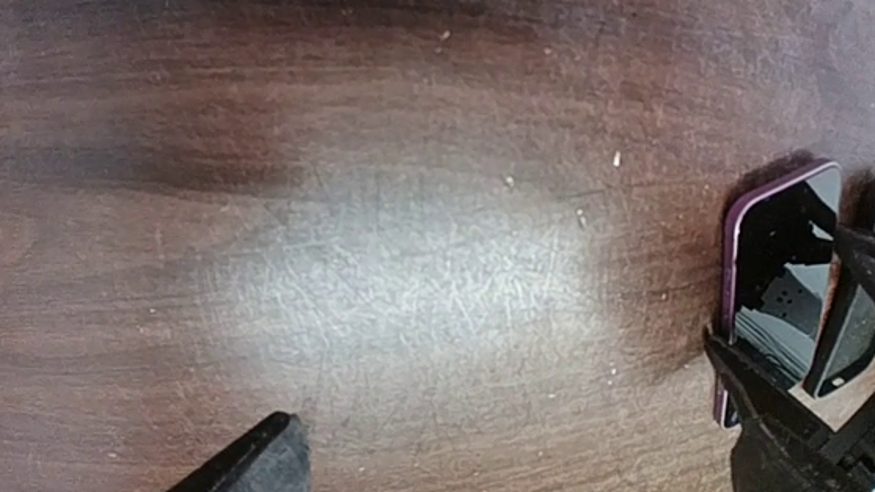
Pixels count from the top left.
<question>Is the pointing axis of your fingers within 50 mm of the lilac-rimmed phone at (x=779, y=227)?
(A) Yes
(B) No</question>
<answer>(B)</answer>
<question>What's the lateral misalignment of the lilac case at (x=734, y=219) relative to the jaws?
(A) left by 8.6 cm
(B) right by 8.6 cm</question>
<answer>(B)</answer>
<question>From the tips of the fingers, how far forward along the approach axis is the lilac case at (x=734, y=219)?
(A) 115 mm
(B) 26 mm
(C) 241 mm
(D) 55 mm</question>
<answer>(A)</answer>
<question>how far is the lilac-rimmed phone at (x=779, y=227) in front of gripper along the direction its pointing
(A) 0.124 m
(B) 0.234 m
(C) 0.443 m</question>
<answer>(A)</answer>
